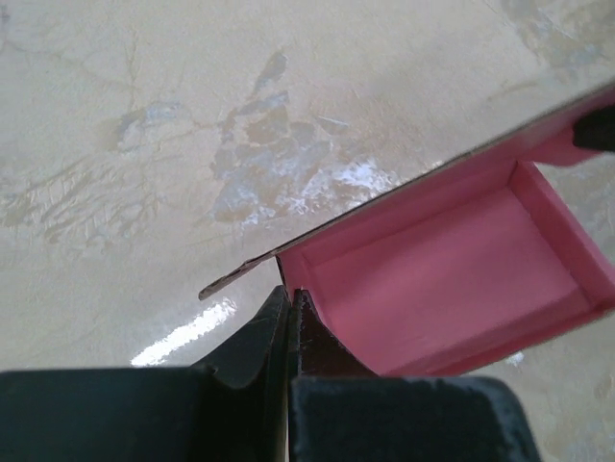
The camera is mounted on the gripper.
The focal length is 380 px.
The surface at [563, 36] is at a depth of 0.239 metres.
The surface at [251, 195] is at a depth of 0.224 metres.
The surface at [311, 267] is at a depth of 0.212 metres.
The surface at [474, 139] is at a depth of 0.227 metres.
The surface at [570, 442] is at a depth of 0.195 metres.
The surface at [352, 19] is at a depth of 0.245 metres.
